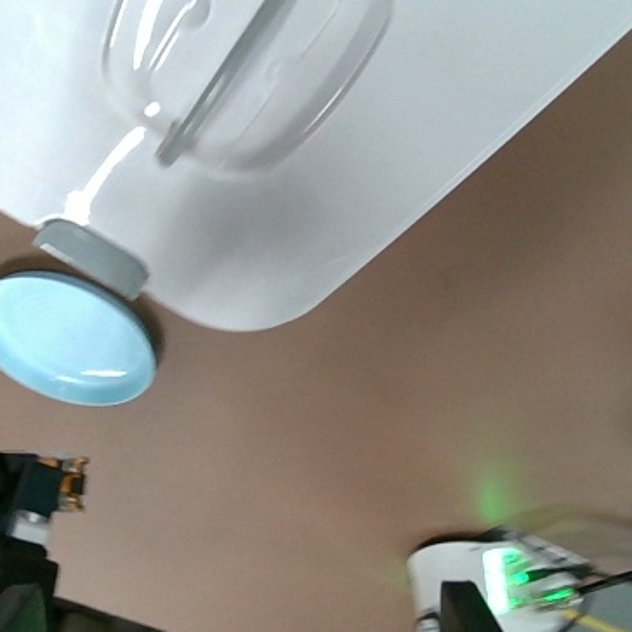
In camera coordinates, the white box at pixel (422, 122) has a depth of 30.1 centimetres.
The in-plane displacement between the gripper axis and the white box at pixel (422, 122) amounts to 7.3 centimetres right and 14.6 centimetres up.
